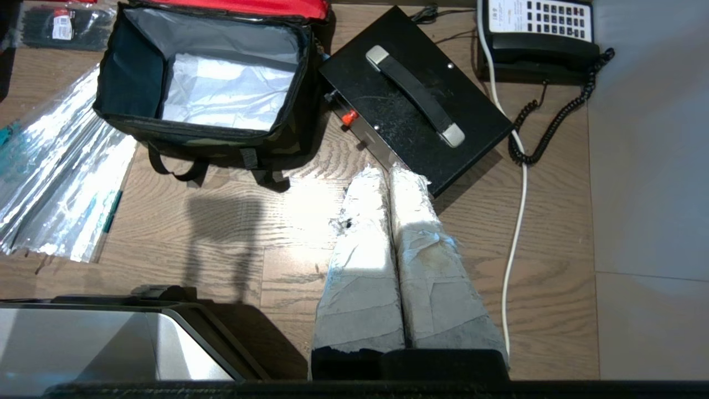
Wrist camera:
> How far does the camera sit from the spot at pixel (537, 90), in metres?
Its depth is about 0.695 meters.
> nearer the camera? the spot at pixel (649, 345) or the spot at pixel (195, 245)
The spot at pixel (649, 345) is in front.
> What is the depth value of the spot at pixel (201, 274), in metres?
0.660 meters, roughly.
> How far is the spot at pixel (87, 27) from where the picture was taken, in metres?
Roughly 0.721 meters.
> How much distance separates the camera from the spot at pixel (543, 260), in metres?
Its depth is about 0.659 meters.
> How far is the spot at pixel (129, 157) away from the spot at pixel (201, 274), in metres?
0.267 meters
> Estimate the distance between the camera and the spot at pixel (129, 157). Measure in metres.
Somewhere near 0.683 meters.
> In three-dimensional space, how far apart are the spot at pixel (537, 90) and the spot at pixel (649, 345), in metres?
Roughly 0.475 meters in a straight line.
